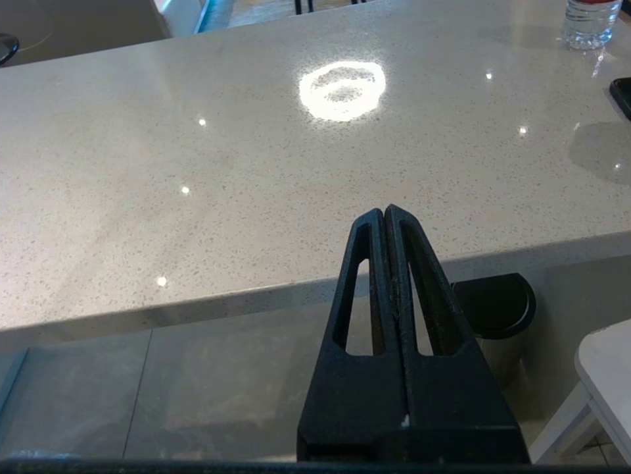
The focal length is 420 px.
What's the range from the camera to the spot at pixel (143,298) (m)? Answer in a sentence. That's 0.399 metres.
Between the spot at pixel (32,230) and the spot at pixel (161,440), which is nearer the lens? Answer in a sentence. The spot at pixel (32,230) is nearer the lens.
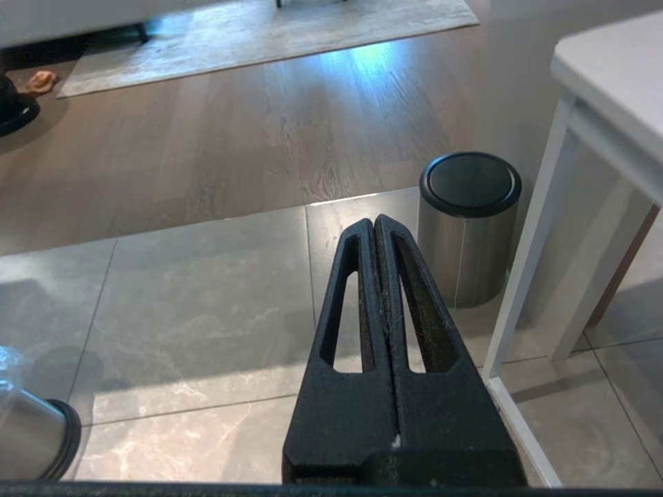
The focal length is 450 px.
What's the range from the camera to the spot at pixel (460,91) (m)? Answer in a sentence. That's 1.625 metres.
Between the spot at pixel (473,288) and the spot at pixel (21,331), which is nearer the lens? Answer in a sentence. The spot at pixel (473,288) is nearer the lens.
